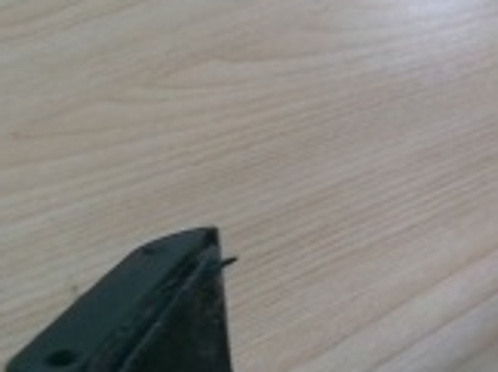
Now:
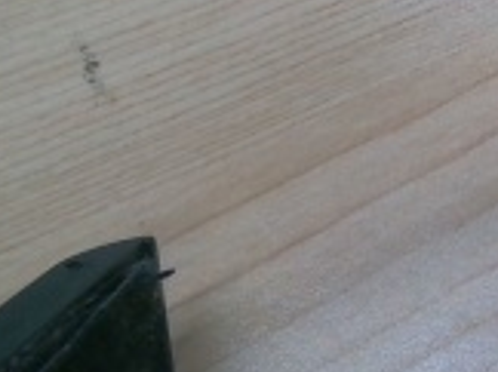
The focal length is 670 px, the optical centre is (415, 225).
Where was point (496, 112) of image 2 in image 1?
[385, 344]
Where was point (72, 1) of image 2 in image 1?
[66, 247]
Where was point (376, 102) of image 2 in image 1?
[297, 336]
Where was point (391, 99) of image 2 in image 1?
[308, 334]
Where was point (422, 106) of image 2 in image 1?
[331, 339]
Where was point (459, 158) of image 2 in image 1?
out of view
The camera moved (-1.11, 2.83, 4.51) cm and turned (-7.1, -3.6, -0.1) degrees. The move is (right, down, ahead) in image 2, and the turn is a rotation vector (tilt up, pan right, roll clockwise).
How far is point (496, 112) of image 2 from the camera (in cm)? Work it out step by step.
In image 1: (385, 344)
Lens distortion: small
Corrected for the turn = (385, 344) rotated by (7.1, 3.6, 0.1) degrees = (427, 260)
Parallax in y = 260 - 112 = 148 px
Pixels from centre = 260 - 225 = 35 px
Depth = (focal length * move down - pixels from centre * move ahead) / parallax = (670 * 2.83 - 35 * 4.51) / 148 = (1896.1 - 157.85) / 148 = 1738.25 / 148 = 11.7 cm
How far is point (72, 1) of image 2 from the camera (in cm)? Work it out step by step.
In image 1: (66, 247)
Lens distortion: small
Corrected for the turn = (66, 247) rotated by (7.1, 3.6, 0.1) degrees = (117, 164)
Parallax in y = 164 - 1 = 163 px
Pixels from centre = 164 - 225 = -61 px
Depth = (focal length * move down - pixels from centre * move ahead) / parallax = (670 * 2.83 - (-61) * 4.51) / 163 = (1896.1 - (-275.11)) / 163 = 2171.21 / 163 = 13.3 cm
